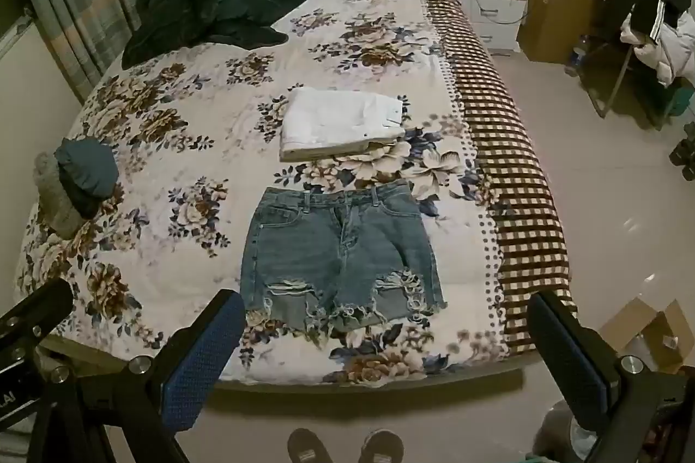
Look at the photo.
How long is the white garment @ (328, 121) from one end to the other?
13.3in
Where along the depth axis is the white garment @ (328, 121), counting from the camera?
35.8in
How long would a straight line from the white garment @ (328, 121) to the floral bedspread @ (189, 121) be?
20.2in
How far off is the floral bedspread @ (189, 121) from whoever took this picture?
38.7in
How far back from the lens is the dark garment @ (98, 166)?
31.4in
